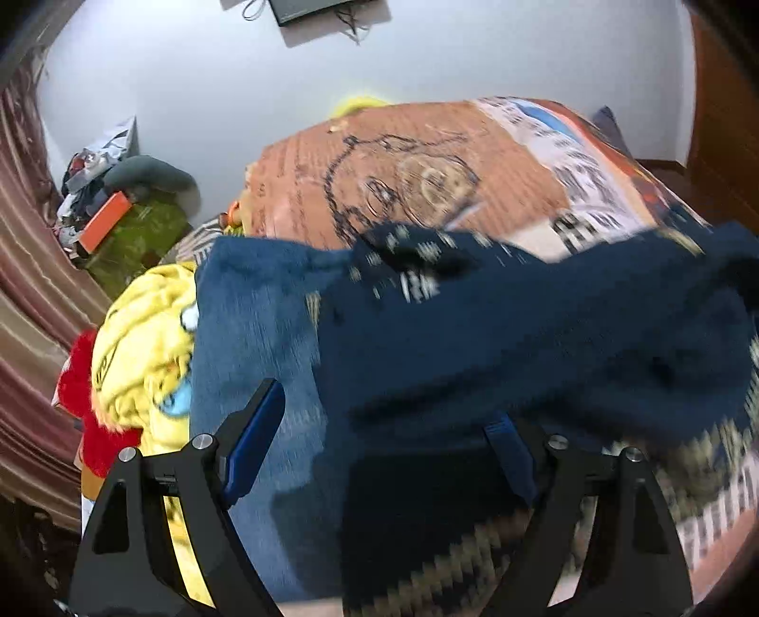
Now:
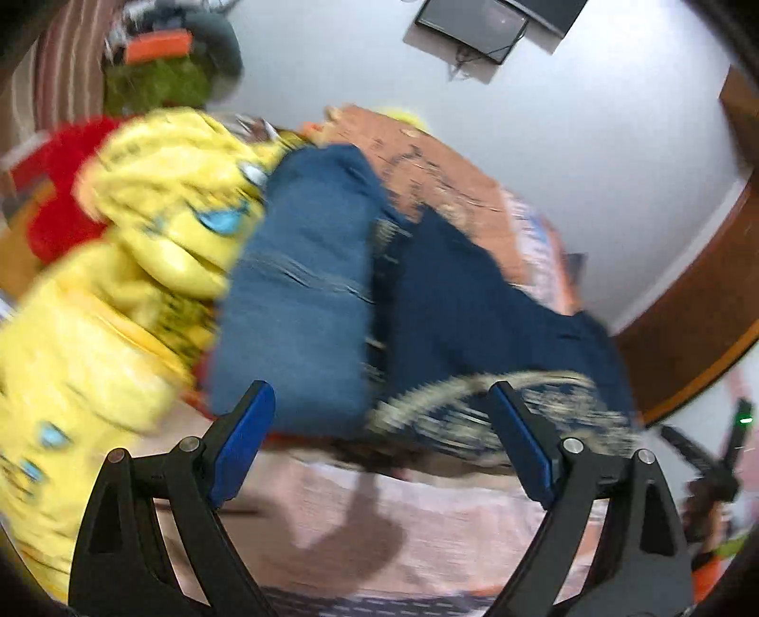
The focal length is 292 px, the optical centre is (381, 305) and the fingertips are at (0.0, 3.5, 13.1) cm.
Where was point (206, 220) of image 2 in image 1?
[167, 409]
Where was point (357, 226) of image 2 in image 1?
[277, 329]
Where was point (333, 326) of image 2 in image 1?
[297, 484]
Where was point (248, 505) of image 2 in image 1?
out of view
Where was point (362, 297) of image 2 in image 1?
[317, 416]
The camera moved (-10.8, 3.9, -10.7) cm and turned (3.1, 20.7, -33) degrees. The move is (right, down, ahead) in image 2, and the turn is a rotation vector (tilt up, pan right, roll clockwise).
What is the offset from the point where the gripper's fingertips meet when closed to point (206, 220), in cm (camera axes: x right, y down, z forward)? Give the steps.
In image 1: (167, 409)
Lens distortion: too large to triangulate
Depth: about 21.7 cm
Right of the camera: about -15.5 cm
Down from the camera: about -7.5 cm
Offset = (right, down, depth) - fingertips = (-15.5, -7.5, 21.7) - (0.0, 3.5, 13.1) = (-15.5, -11.0, 8.6) cm
Between the fingers? no
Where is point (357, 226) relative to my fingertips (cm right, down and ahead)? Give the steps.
In image 1: (277, 329)
Lens distortion: small
Corrected for the turn = (277, 329) rotated by (-3.1, -20.7, 33) degrees = (140, 242)
Disparity in x = 140 - 357 = -217 px
Pixels from centre = 140 - 381 = -241 px
Depth = (focal length * move right - pixels from centre * move ahead) / disparity = (292 * (-10.8) - (-241) * (-10.7)) / (-217) = (-3153.6 - 2578.7) / (-217) = -5732.3 / (-217) = 26.4 cm
Right of the camera: about -2.2 cm
Down from the camera: about -7.3 cm
Offset = (right, down, depth) - fingertips = (-2.2, -7.3, 26.4) - (0.0, 3.5, 13.1) = (-2.2, -10.8, 13.3) cm
Between the fingers? no
